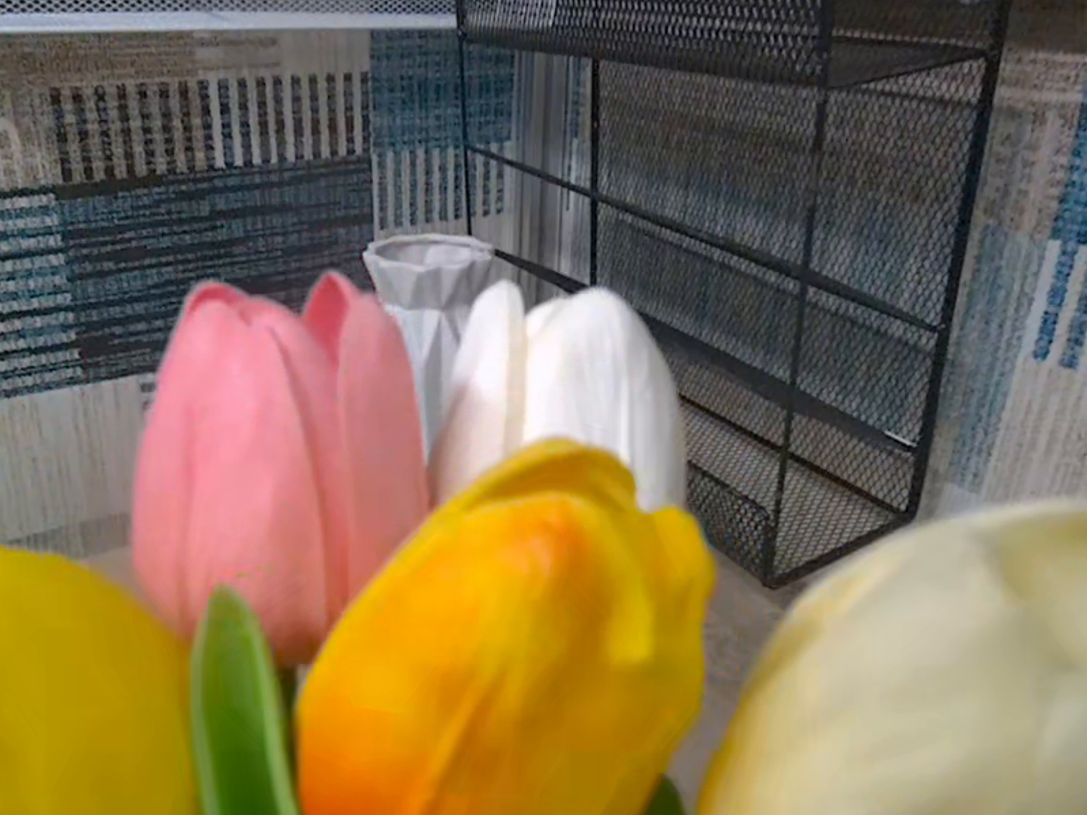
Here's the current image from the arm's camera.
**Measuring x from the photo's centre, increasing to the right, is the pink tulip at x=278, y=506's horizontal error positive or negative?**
Negative

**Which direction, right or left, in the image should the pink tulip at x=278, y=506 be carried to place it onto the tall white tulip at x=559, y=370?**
Right

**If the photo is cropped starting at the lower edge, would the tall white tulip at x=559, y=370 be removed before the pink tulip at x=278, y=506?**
No

